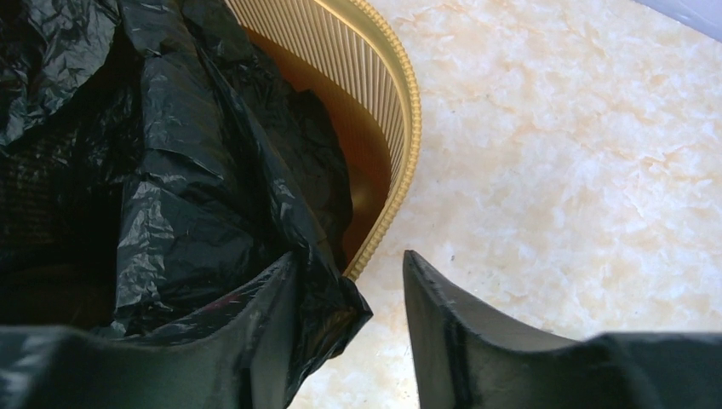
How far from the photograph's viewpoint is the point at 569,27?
463 millimetres

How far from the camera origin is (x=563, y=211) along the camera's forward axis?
1.431 feet

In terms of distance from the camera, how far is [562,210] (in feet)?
1.432

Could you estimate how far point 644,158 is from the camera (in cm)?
43.7

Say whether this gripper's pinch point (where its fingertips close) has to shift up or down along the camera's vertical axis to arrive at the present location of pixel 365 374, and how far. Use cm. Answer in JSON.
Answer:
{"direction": "down", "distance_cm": 17.6}

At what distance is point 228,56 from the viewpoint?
174 millimetres

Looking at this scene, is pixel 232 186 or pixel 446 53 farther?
pixel 446 53

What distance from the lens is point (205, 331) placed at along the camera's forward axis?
2.85 inches

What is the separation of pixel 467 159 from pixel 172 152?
375mm

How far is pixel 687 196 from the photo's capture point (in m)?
0.428

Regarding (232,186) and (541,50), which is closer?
(232,186)

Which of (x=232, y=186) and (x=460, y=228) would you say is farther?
(x=460, y=228)

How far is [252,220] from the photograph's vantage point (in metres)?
0.145

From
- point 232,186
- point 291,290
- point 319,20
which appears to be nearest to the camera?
point 291,290

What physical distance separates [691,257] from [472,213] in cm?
25.3

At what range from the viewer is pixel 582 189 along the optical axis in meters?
0.438

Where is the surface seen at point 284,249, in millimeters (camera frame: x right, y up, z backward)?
(-29, -16, -141)

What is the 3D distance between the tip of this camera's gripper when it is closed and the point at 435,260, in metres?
0.309

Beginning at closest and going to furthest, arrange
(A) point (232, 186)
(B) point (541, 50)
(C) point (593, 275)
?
(A) point (232, 186), (C) point (593, 275), (B) point (541, 50)

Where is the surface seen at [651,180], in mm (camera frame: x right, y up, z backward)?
(346, 32, -433)

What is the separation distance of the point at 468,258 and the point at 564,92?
0.240 meters

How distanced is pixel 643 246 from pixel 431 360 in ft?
1.502

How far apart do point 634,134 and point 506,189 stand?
17.0 centimetres

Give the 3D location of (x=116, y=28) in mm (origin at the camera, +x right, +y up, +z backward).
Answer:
(-133, 96, -197)

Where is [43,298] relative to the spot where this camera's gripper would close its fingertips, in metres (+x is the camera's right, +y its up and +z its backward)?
(-0.184, -0.034, -0.066)

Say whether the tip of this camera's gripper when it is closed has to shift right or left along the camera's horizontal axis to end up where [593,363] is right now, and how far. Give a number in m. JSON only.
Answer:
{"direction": "right", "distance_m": 0.026}

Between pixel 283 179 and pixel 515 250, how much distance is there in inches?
14.51
